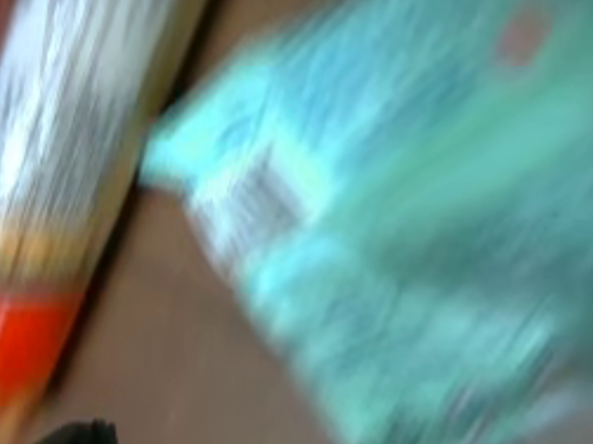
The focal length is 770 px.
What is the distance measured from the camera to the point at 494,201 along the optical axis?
11.6cm

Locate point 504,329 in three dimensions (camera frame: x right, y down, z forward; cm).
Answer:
(3.6, 1.8, 12.8)

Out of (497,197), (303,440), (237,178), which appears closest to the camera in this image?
(497,197)

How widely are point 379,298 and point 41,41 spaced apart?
7.1 cm

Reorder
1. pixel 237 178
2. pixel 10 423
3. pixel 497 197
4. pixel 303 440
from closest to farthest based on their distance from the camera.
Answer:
pixel 497 197 → pixel 237 178 → pixel 303 440 → pixel 10 423

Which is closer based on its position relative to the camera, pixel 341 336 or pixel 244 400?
pixel 341 336

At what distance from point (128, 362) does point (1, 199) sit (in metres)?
0.061

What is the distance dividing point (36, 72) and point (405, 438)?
0.096m

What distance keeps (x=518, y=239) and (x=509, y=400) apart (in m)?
0.034

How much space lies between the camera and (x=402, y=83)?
0.393 feet

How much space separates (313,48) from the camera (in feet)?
0.418

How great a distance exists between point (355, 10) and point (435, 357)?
2.50 inches

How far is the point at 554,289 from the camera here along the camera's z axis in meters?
0.119

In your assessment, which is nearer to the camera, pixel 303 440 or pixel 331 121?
pixel 331 121

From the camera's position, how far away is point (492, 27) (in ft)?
0.364

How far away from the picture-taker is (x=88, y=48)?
128mm

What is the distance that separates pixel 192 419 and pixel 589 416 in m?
0.096

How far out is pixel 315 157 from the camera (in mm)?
132

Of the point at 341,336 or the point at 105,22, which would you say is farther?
the point at 341,336

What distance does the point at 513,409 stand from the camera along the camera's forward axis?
13.6 centimetres

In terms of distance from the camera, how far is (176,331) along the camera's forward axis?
0.592 feet

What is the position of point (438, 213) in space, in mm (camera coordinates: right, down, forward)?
(23, -1, 122)

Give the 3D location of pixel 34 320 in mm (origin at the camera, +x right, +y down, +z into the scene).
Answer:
(-55, 21, 173)
